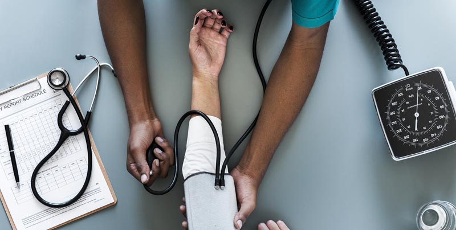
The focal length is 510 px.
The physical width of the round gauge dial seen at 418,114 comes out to 0.13 meters.
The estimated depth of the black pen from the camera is 1.09 meters.
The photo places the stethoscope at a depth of 1.09 meters.
